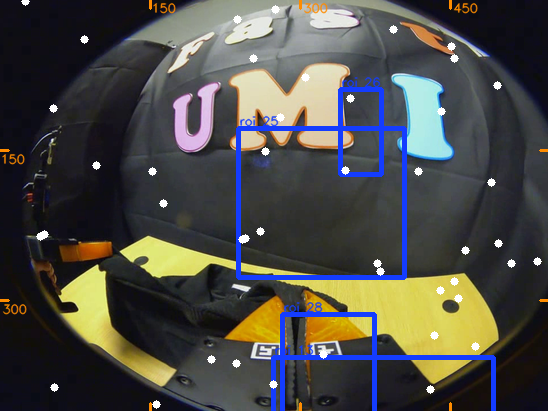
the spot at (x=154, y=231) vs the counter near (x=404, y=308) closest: The counter near (x=404, y=308)
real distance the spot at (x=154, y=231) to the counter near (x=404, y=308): 99 cm
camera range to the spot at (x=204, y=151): 58 cm
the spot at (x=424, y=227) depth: 37 cm
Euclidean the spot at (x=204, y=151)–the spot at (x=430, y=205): 70 cm
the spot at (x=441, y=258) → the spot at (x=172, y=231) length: 98 cm
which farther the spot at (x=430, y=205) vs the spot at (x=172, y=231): The spot at (x=172, y=231)
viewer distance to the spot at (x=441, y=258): 36 cm
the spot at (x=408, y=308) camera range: 24 cm
